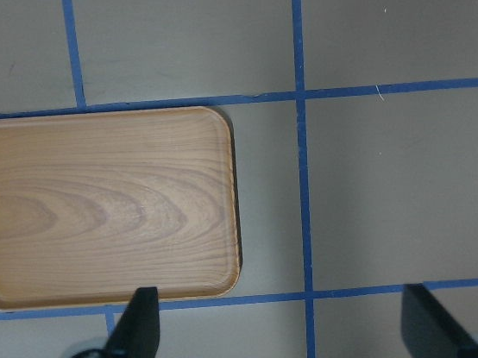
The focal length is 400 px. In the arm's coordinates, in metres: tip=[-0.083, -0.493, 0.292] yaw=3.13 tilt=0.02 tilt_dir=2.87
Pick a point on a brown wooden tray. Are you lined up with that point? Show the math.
Brown wooden tray: at (98, 202)
Spot straight below the gripper: (253, 171)
Error right in the image ~ -0.179 m
Error up in the image ~ -0.031 m
Image right, in the arm's axes = (cos(yaw), sin(yaw)) = (cos(3.13), sin(3.13)) = (-1.000, 0.012)
Image up, in the arm's axes = (-sin(yaw), cos(yaw)) = (-0.012, -1.000)
Move = error right * image right + error up * image up = -0.179 * (-1.000, 0.012) + (-0.031) * (-0.012, -1.000) = (0.179, 0.029) m
New position = tip + move = (-0.083, -0.493) + (0.179, 0.029) = (0.096, -0.464) m
Length of the move = sqrt(0.179**2 + 0.029**2) = 0.181 m
Lined up (within 0.02 m)? 0.181 >= 0.02, so no
